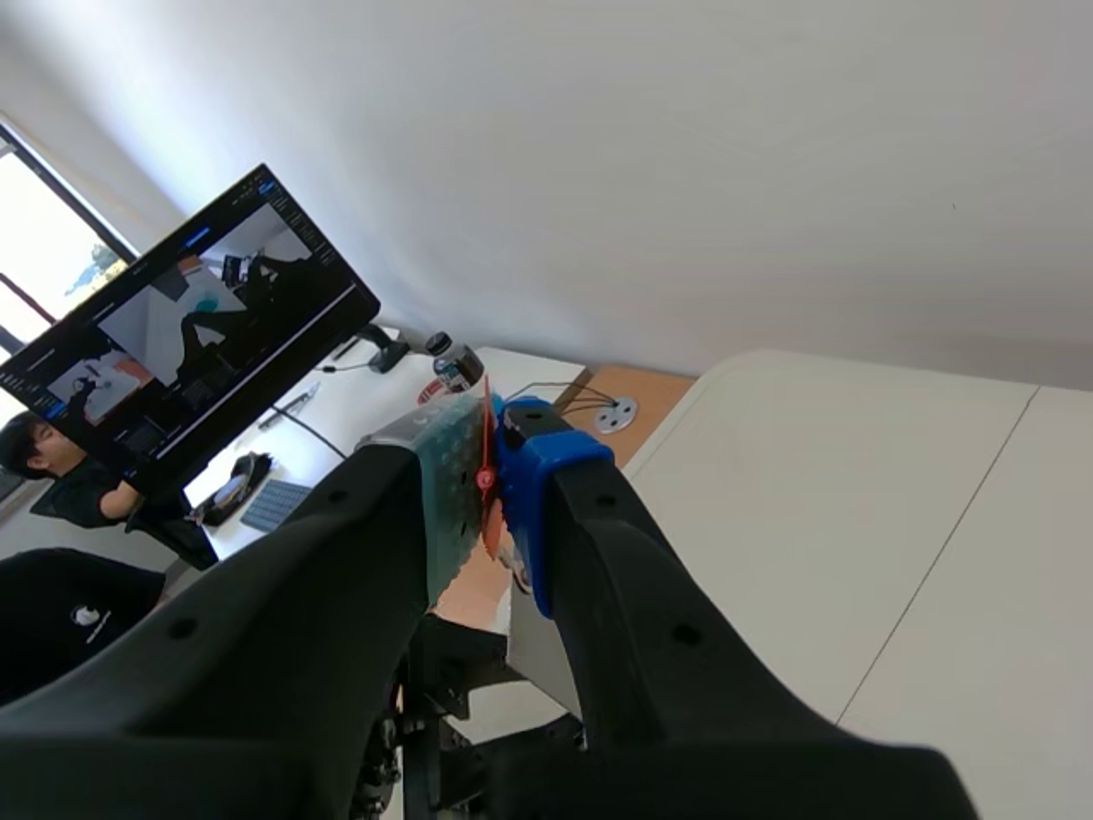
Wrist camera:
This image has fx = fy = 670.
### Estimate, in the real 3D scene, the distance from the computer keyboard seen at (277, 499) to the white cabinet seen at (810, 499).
1.23 m

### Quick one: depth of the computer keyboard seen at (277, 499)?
1.43 m

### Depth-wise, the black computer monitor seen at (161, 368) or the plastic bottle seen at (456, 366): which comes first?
the plastic bottle

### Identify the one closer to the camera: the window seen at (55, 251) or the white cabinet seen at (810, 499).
the white cabinet

